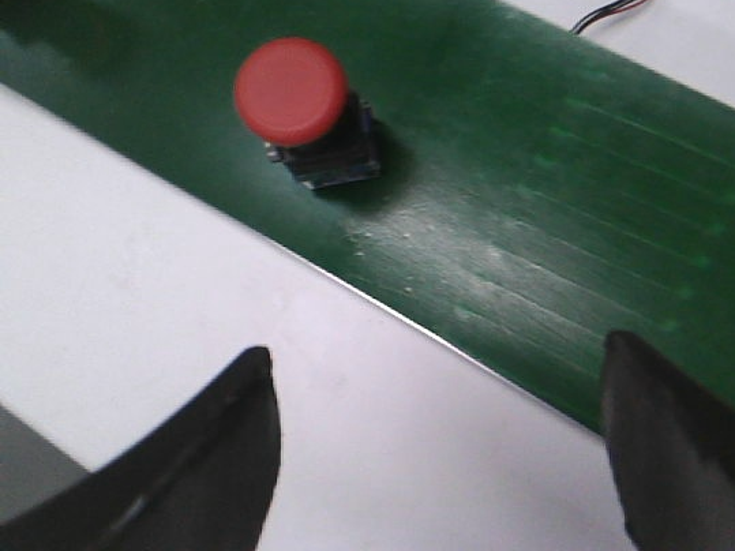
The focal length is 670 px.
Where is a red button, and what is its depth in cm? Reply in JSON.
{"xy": [292, 86], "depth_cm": 22.2}
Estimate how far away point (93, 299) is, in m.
0.362
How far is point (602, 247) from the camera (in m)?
0.276
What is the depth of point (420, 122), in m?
0.294
